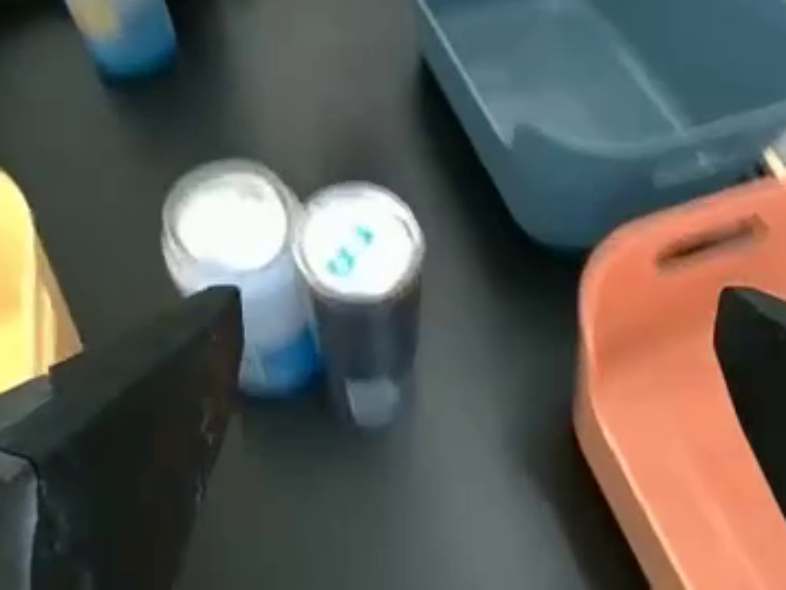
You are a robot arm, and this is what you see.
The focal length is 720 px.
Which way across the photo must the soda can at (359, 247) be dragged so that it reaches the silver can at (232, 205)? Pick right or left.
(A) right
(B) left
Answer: (B) left
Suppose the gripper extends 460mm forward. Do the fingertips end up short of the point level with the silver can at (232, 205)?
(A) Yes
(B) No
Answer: (B) No
